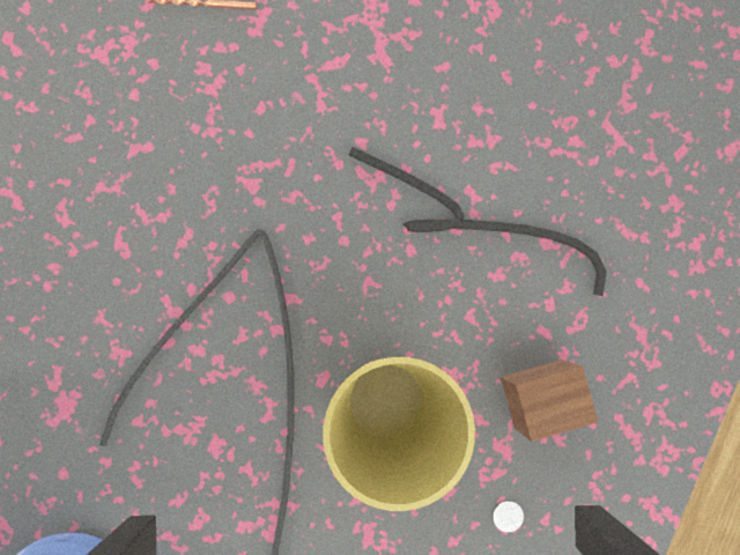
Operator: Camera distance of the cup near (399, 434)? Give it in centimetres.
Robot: I'd say 31.0 centimetres.
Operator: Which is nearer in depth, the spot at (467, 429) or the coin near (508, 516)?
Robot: the spot at (467, 429)
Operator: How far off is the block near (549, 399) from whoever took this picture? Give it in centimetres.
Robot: Approximately 29.0 centimetres.
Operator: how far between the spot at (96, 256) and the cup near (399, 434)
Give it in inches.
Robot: Estimated: 8.3 inches.
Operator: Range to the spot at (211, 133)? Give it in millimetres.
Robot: It's roughly 314 millimetres from the lens.
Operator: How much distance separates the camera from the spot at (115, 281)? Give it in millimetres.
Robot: 308 millimetres or so.
